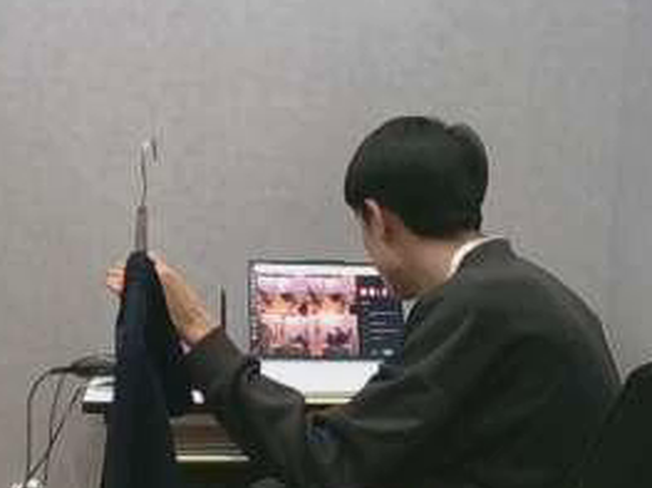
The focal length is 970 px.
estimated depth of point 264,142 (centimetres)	232
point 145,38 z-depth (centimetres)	228
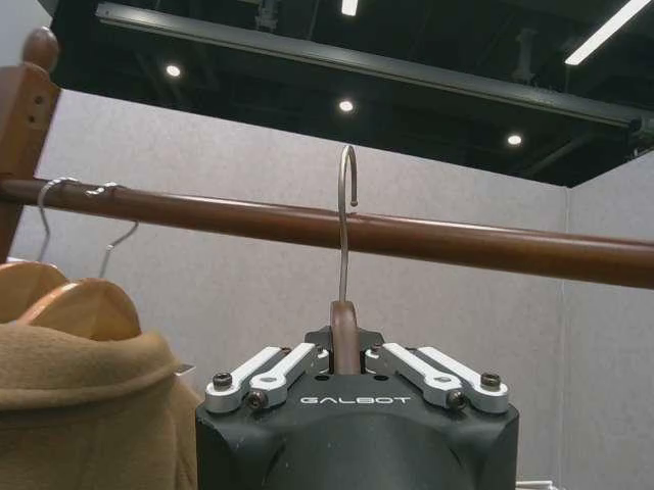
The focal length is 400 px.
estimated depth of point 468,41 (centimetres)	394
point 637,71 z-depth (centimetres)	353
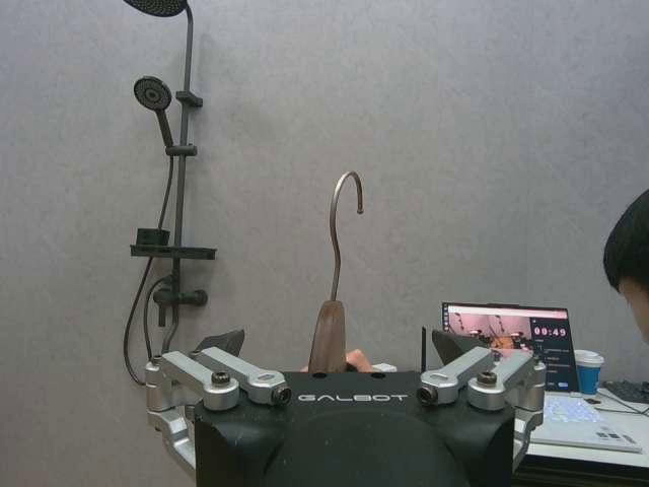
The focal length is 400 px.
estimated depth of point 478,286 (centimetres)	130
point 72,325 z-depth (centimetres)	152
